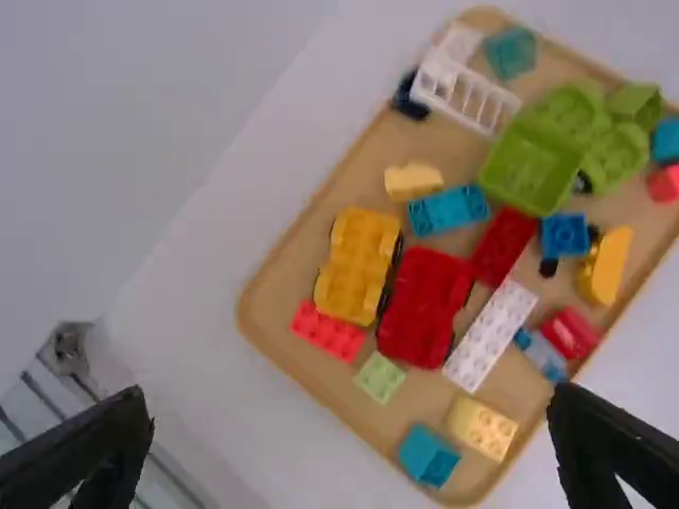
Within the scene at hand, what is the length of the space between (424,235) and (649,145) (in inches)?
7.87

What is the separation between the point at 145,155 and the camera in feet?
1.146

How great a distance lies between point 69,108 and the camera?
0.273 metres

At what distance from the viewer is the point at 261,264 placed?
0.398 m

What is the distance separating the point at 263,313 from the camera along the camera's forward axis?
15.38 inches

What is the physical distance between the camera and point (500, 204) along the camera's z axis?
14.08 inches

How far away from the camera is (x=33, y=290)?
341mm

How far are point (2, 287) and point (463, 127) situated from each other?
0.404 m

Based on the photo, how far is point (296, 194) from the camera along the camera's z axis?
40.4 cm

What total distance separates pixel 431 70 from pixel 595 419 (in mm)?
328

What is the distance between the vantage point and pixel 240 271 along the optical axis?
1.322 ft

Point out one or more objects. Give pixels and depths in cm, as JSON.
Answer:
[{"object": "yellow curved block", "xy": [607, 266], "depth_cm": 31.5}, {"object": "bright red flat brick", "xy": [327, 332], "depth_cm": 36.7}, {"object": "tan rectangular tray", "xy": [299, 266], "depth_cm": 39.1}, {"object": "pale yellow brick", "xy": [480, 427], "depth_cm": 32.8}, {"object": "long white studded brick", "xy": [490, 334], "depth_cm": 34.1}]

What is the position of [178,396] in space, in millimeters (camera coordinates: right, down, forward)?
(-164, 133, 398)

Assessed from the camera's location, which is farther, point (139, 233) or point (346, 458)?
point (139, 233)

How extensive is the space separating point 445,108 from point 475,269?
0.136 m

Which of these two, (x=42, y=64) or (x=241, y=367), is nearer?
(x=42, y=64)

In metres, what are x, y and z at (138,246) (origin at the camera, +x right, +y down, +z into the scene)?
(-0.209, -0.012, 0.409)

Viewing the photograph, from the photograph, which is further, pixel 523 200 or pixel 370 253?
pixel 370 253
